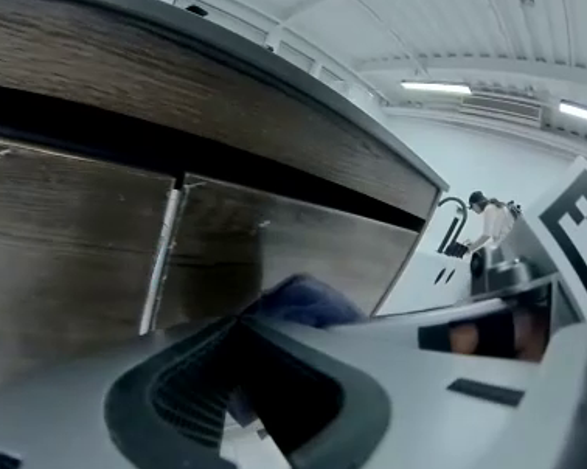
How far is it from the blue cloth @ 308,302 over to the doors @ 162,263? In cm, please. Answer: about 10.6cm
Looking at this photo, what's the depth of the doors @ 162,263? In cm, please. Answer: about 15.3cm
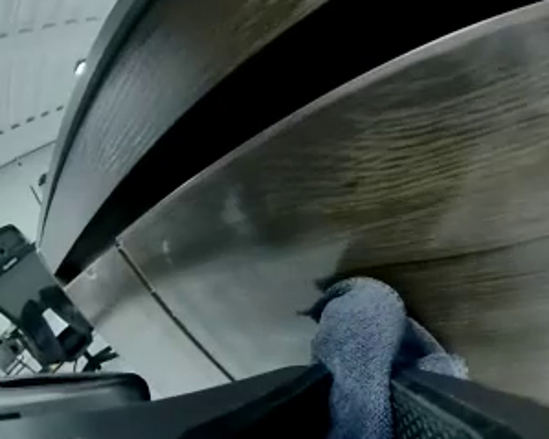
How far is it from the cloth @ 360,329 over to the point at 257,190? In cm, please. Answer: about 7.2cm
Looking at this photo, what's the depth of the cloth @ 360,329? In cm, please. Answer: about 9.4cm
